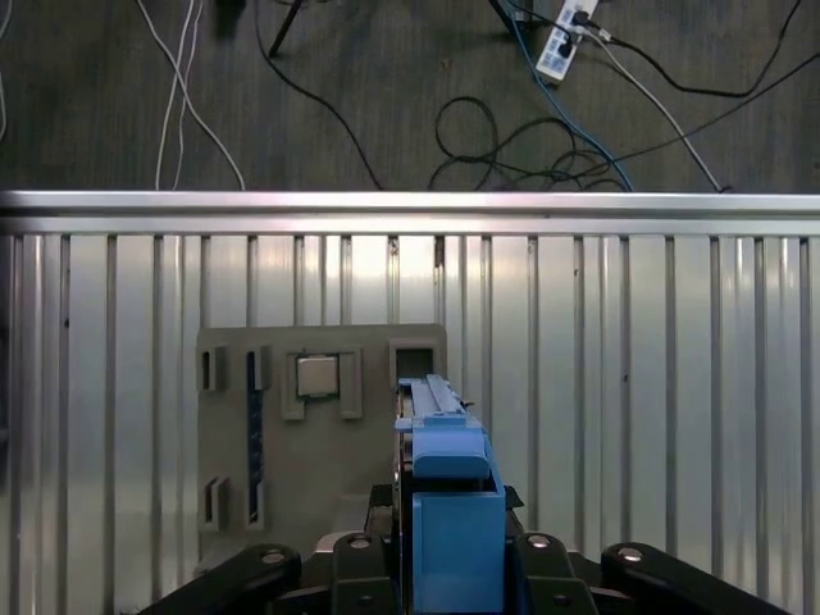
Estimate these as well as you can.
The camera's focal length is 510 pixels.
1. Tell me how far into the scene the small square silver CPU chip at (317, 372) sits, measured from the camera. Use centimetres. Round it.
42 centimetres
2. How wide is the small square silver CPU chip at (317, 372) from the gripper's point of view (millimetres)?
32 millimetres
